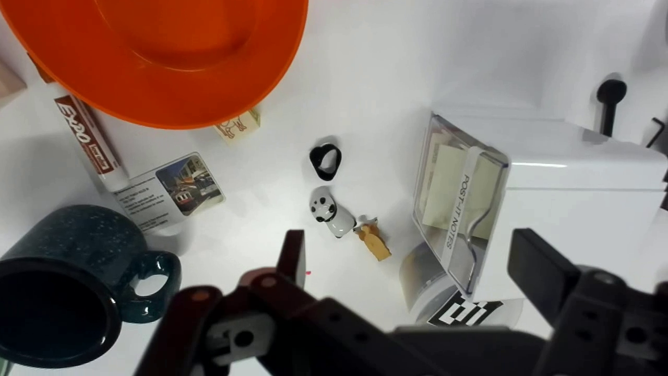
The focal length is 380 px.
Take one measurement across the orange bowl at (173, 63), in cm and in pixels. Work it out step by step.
Actual size ≈ 15.2 cm
Edges: (38, 64), (289, 64)
Size in pixels = 289 − 38 = 251 px
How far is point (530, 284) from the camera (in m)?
0.143
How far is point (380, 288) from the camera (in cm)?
44.5
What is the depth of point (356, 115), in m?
0.343
